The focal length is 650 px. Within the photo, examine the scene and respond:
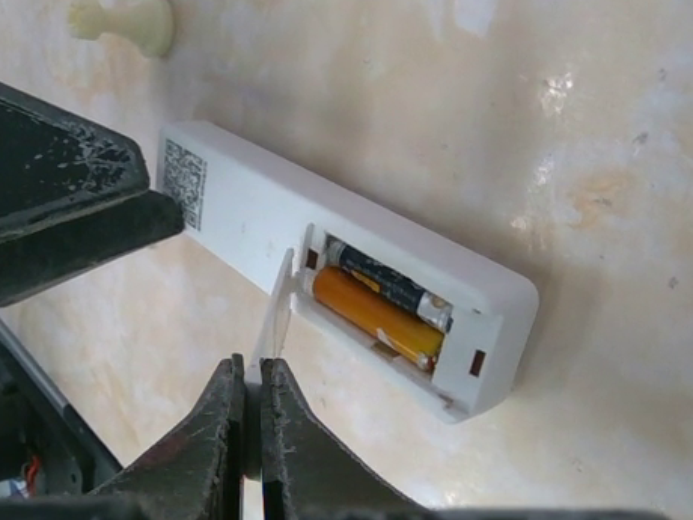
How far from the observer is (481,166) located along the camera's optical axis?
166mm

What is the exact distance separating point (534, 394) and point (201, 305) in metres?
0.146

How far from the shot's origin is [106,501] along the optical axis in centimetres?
3.4

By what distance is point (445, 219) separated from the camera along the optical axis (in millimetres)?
175

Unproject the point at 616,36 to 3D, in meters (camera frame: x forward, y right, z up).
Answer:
(0.141, 0.055, 0.045)

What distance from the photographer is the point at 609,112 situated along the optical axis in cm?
14.3

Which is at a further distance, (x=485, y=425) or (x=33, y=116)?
(x=485, y=425)

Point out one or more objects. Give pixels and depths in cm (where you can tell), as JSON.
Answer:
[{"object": "thin white battery cover", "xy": [280, 312]}, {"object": "batteries", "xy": [381, 309], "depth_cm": 16.9}]

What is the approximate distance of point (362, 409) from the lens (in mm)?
205

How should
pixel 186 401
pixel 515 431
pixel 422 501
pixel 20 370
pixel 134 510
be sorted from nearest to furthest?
pixel 134 510 → pixel 515 431 → pixel 422 501 → pixel 186 401 → pixel 20 370

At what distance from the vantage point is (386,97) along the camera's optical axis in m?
0.184

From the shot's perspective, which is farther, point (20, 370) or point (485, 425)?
point (20, 370)

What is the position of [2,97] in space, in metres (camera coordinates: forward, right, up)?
(0.140, -0.078, 0.037)

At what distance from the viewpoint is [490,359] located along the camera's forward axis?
0.149 m

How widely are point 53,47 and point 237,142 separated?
0.190 m

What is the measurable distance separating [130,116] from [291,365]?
0.141 meters

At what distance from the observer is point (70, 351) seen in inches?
14.70

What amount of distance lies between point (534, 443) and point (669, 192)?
6.7 cm
